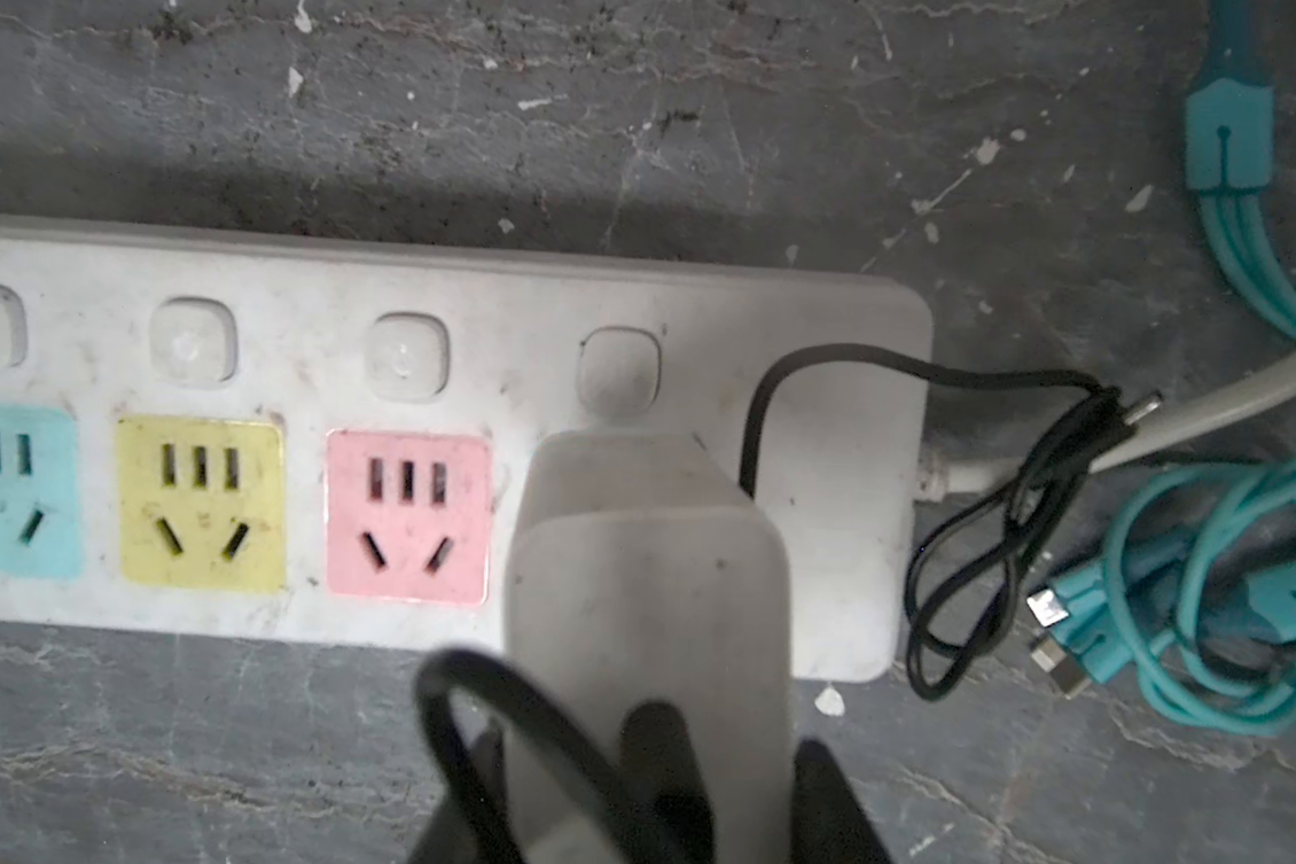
The horizontal direction the pink socket located at 406,513 must move in the image to reach the plug located at 647,597 is right.
The answer for where the plug located at 647,597 is vertically in the image relative to the white power strip located at 272,310 is down.
from the camera's view, the plug located at 647,597 is, relative to the white power strip located at 272,310, on the right.
the plug located at 647,597 is the destination; in depth from the camera, the pink socket located at 406,513 goes closer
